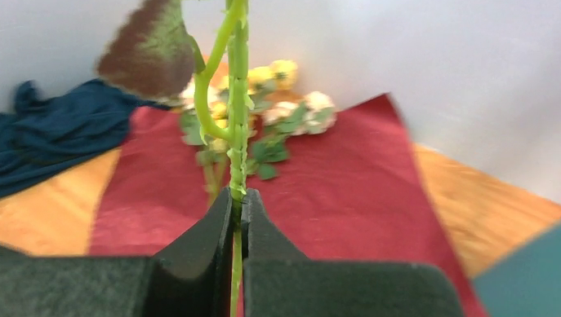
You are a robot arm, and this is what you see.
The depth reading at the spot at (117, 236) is 50.6 cm.
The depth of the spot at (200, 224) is 10.1 cm.
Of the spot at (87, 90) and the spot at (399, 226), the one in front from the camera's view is the spot at (399, 226).
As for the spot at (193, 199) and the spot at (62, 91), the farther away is the spot at (62, 91).
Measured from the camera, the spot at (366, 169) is 63.1 cm away.
